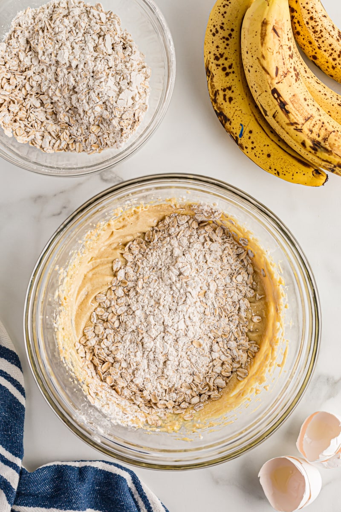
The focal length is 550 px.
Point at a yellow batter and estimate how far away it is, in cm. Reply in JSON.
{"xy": [99, 278], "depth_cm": 43.8}
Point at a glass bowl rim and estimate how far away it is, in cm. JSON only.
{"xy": [150, 181], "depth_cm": 41.6}
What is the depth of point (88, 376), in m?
0.43
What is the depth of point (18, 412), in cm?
44.6
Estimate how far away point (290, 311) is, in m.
0.43
